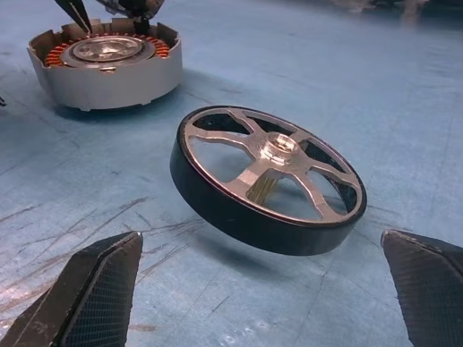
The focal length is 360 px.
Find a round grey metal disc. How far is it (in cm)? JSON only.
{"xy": [99, 51], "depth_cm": 23.1}
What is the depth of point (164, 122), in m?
0.226
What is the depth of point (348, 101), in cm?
26.1
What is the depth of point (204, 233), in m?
0.156
